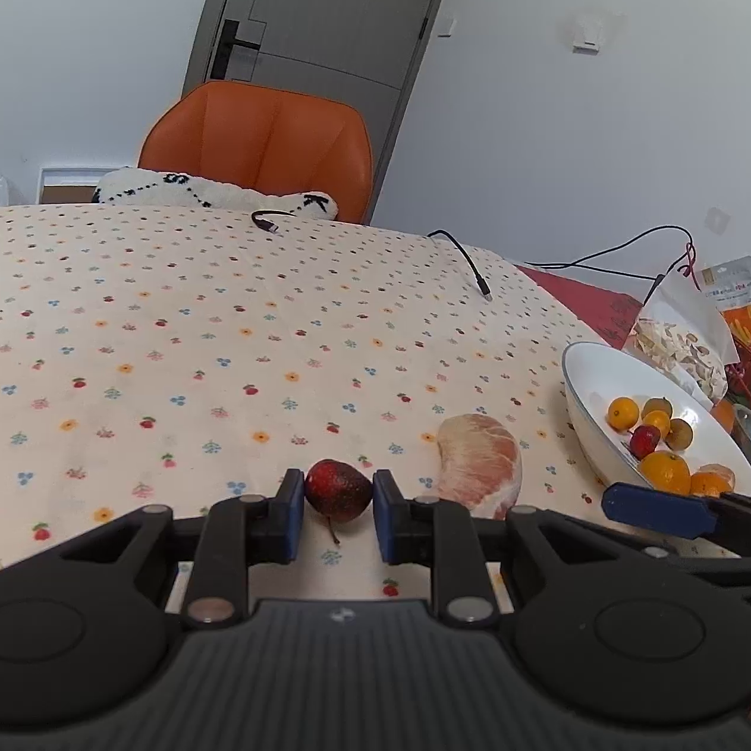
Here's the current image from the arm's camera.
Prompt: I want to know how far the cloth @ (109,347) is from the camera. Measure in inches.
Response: The cloth @ (109,347) sits about 8.6 in away.

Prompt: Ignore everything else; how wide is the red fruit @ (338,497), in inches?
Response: roughly 0.9 in

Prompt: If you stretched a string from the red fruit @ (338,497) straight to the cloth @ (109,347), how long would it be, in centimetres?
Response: About 15.6 cm.

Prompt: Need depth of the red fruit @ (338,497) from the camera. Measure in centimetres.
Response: Somewhere near 14.8 cm.

